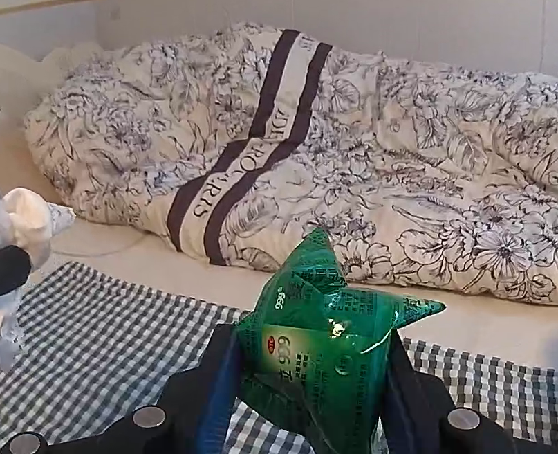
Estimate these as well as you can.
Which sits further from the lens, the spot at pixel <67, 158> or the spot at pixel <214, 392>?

The spot at pixel <67, 158>

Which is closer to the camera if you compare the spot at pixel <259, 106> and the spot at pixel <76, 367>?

The spot at pixel <76, 367>

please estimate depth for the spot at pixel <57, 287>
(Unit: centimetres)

66.5 cm

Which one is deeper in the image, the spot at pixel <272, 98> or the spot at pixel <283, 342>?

The spot at pixel <272, 98>

